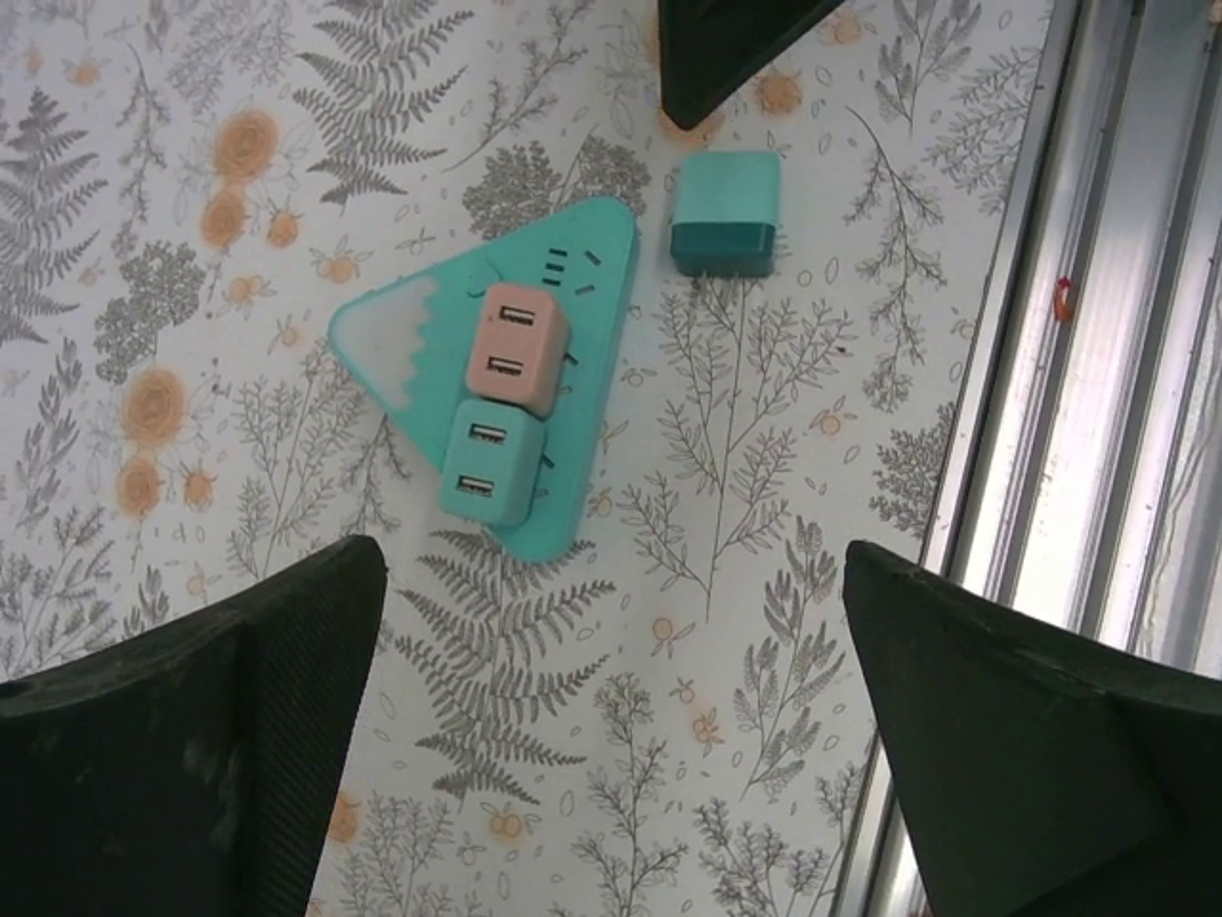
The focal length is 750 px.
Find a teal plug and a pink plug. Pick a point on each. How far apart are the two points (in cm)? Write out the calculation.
Teal plug: at (487, 457), depth ~ 25.2 cm
Pink plug: at (514, 348), depth ~ 25.5 cm
Offset in the image plane ~ 3.8 cm
Depth offset = 25.5 - 25.2 = 0.3 cm
Straight-line distance = sqrt(offset in the image plane**2 + depth offset**2) = sqrt(3.8**2 + 0.3**2) = 3.8 cm
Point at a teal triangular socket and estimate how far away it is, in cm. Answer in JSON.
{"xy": [585, 289], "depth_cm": 30.1}
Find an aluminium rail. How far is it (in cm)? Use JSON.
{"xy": [1108, 383], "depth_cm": 27.8}
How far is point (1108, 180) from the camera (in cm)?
28.6
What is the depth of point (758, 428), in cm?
30.9
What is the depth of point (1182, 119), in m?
0.282
